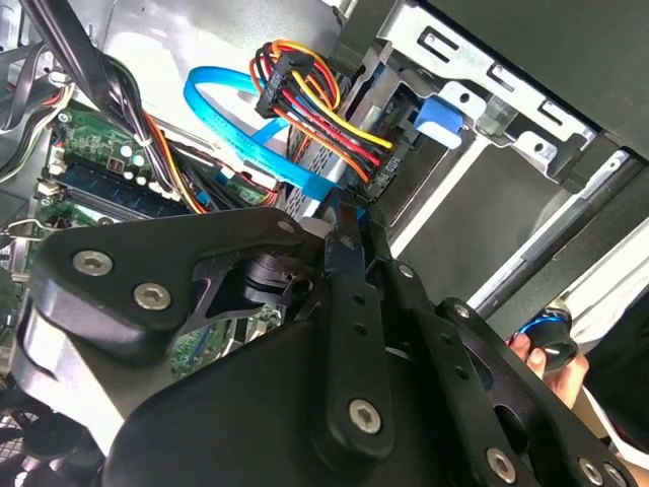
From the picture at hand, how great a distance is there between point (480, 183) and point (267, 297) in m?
0.171

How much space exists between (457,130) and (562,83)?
3.3 centimetres

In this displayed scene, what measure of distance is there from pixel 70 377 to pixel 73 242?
0.076 feet

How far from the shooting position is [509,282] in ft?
0.552

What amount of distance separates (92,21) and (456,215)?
0.853 feet

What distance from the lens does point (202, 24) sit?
0.847ft

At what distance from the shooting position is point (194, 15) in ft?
0.836

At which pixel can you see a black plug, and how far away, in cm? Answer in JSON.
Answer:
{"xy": [384, 176], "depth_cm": 15.1}

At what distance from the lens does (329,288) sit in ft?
0.298

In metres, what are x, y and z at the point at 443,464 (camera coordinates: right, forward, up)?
(0.021, 0.069, -0.038)

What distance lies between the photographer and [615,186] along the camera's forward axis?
5.60 inches

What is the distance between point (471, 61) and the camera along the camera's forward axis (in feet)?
0.386

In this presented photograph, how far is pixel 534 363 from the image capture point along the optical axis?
384 millimetres

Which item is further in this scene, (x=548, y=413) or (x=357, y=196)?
(x=357, y=196)

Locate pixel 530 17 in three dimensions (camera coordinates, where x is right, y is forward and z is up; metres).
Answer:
(0.056, 0.108, 0.061)

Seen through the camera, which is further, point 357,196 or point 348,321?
point 357,196

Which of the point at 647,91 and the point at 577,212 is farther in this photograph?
the point at 577,212

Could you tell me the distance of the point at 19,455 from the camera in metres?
0.305
